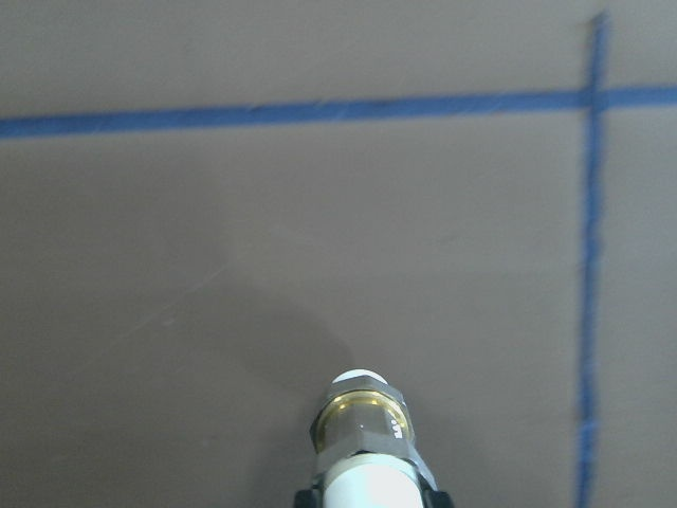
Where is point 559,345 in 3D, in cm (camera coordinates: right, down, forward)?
(11.1, 4.5, 24.8)

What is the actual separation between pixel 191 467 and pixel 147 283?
0.097 meters

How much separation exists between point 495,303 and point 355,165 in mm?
97

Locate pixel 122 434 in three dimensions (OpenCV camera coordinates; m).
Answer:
(-0.110, 0.090, 0.250)

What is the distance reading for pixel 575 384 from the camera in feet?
0.819

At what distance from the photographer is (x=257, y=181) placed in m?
0.239

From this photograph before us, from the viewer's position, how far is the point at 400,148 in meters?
0.238

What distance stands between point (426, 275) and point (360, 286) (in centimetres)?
3.3

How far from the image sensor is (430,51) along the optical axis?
23.3 centimetres

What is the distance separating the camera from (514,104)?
238mm

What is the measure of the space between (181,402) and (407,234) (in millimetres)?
142

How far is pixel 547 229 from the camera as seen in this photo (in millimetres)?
242

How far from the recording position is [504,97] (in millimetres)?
237

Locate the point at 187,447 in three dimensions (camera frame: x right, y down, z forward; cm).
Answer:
(-7.7, 9.7, 25.1)

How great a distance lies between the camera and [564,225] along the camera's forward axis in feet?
0.793

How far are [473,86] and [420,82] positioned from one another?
0.026 m

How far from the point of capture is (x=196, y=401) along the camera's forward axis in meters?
0.248

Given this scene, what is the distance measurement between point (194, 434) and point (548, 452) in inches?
7.16
